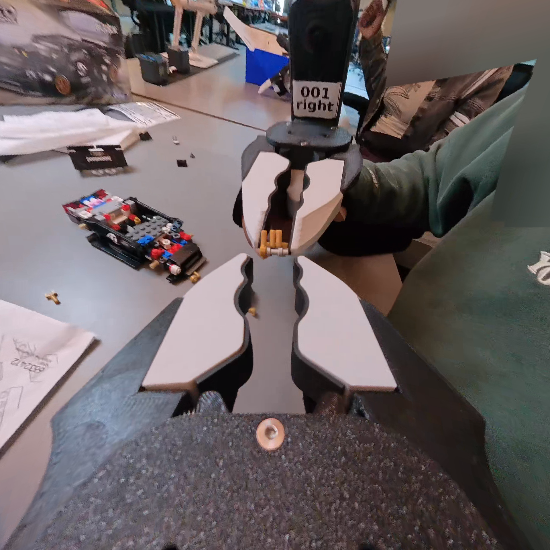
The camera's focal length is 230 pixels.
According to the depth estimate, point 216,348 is seven centimetres from the camera.
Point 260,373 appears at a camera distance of twenty-one centimetres.
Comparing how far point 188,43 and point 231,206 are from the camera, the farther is point 188,43.
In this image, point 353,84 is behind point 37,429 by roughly one hundred eighteen centimetres.
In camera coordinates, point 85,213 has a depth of twenty-five centimetres.
